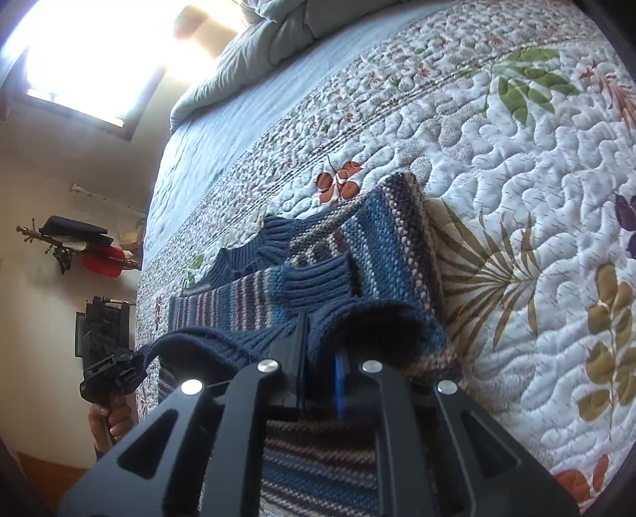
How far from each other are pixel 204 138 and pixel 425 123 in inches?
31.68

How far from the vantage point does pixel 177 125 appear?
104.5 cm

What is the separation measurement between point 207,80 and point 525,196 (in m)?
1.015

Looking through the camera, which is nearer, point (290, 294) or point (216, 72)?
point (290, 294)

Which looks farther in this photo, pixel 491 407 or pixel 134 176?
pixel 134 176

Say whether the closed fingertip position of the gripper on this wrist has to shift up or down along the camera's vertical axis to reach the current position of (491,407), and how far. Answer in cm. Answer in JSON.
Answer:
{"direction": "down", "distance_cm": 5.2}

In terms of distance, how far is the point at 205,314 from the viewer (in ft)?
1.027

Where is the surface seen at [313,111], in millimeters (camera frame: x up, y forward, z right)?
(207, 294, -9)

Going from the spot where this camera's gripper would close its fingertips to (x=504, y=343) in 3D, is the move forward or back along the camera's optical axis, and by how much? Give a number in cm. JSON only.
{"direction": "back", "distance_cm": 2.2}

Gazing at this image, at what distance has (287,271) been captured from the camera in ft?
0.718

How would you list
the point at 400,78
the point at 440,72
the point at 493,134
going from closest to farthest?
the point at 493,134
the point at 440,72
the point at 400,78

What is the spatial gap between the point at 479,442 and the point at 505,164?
0.167 m

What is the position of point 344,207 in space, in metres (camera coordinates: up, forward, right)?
(0.046, 0.205, 0.020)

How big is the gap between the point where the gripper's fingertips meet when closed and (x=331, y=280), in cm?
5.7

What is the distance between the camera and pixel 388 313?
0.112m

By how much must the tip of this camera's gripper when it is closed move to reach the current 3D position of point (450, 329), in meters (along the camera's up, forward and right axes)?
(-0.006, 0.004, 0.081)

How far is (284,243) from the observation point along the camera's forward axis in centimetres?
25.5

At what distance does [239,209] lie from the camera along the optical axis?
1.219ft

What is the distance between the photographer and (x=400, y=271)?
5.41 inches

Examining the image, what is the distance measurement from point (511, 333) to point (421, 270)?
70 millimetres

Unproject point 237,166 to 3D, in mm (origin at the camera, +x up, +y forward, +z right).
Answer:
(183, 428, -158)

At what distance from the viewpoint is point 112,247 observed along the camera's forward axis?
1683mm

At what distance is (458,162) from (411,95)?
0.098 meters

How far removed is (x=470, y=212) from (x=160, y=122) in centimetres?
223.3

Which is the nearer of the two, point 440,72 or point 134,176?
point 440,72

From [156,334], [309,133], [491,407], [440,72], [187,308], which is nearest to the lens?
[491,407]

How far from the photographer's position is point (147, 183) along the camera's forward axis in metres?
1.986
